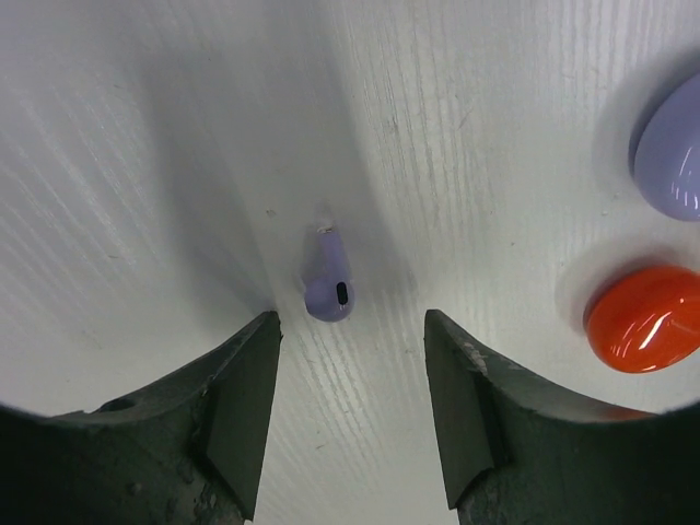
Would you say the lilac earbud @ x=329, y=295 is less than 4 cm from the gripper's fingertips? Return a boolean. True
